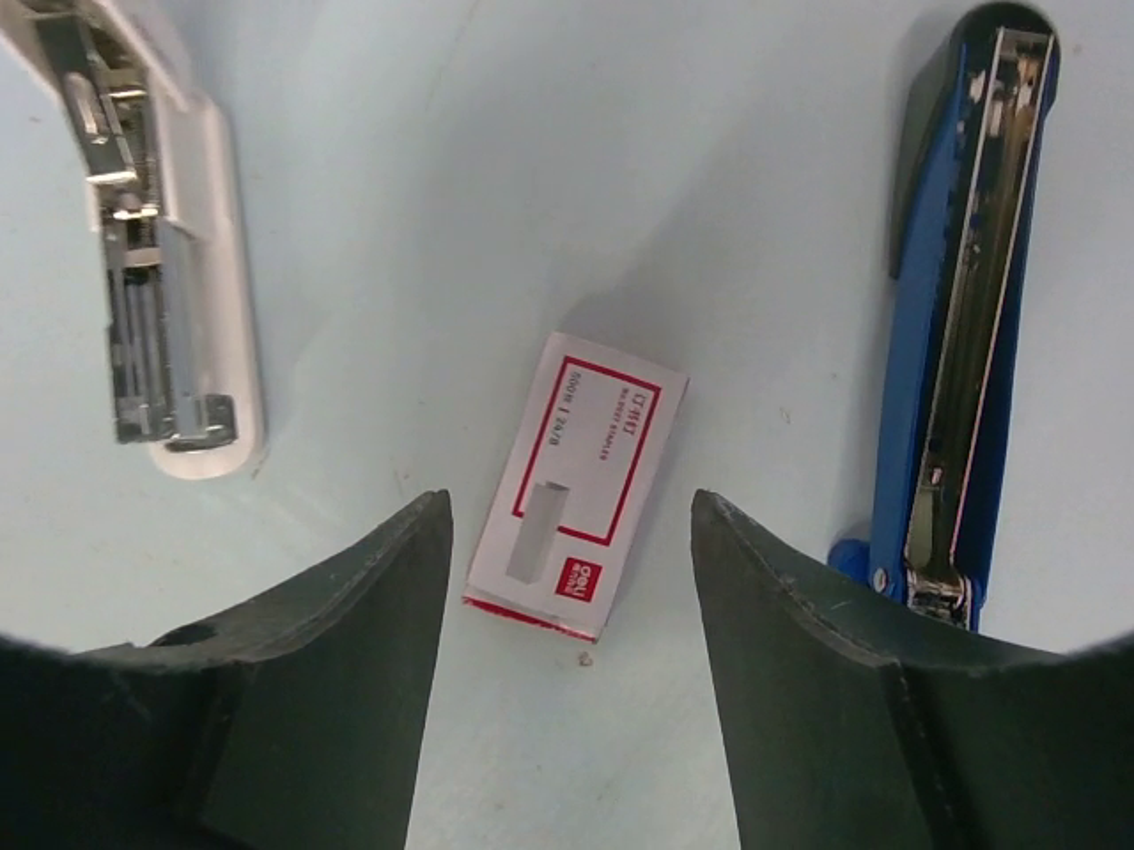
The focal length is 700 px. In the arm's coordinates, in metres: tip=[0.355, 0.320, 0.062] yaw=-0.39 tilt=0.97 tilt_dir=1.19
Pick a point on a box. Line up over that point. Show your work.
Box: pixel (599, 411)
Going straight down, the gripper lands at: (572, 504)
Error right in the picture ≈ 0.008 m
Error up in the picture ≈ 0.024 m
Picture right, in the arm's axes = (cos(yaw), sin(yaw)) = (cos(-0.39), sin(-0.39)) = (0.925, -0.380)
Picture up, in the arm's axes = (-sin(yaw), cos(yaw)) = (0.380, 0.925)
Move = error right × picture right + error up × picture up = 0.008 × (0.925, -0.380) + 0.024 × (0.380, 0.925) = (0.017, 0.019) m
Target = tip + move = (0.355, 0.320) + (0.017, 0.019) = (0.372, 0.339) m
Length of the move = √(0.017² + 0.019²) = 0.025 m
Lined up already (within 0.02 m)? 0.025 ≥ 0.02, so no
